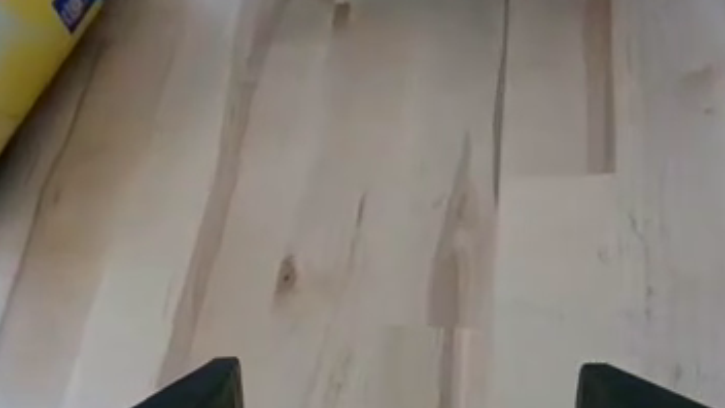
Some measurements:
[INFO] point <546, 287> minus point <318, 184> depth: -54 millimetres.
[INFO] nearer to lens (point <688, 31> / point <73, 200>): Point <688, 31>.
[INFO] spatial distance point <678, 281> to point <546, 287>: 43 millimetres.
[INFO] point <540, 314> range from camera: 234 millimetres.
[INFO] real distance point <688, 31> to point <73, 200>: 289 millimetres.
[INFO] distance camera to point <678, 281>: 226 millimetres.
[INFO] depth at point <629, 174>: 253 millimetres.
